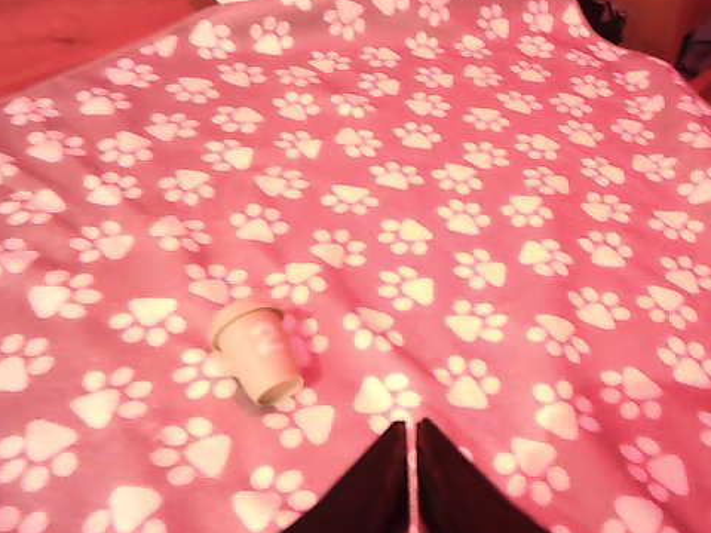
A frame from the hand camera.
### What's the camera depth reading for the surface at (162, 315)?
approx. 33.8 centimetres

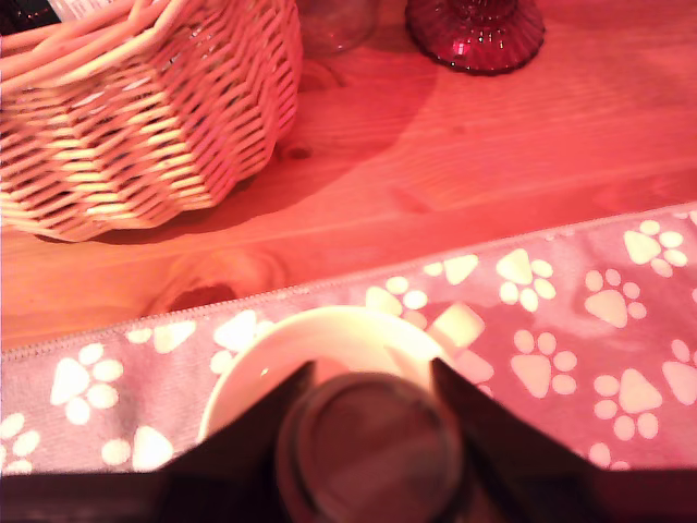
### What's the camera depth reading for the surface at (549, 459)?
approx. 7.8 centimetres

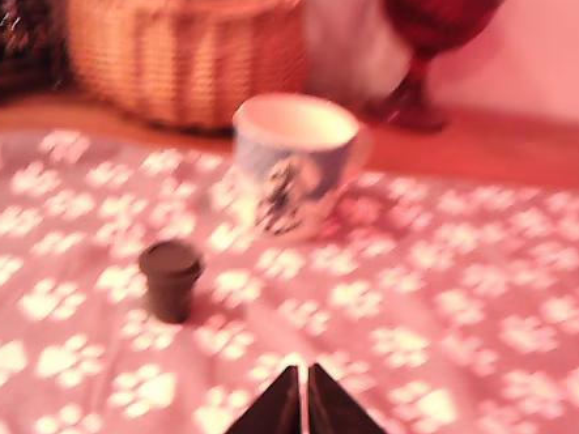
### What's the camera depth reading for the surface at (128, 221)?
approx. 41.4 centimetres

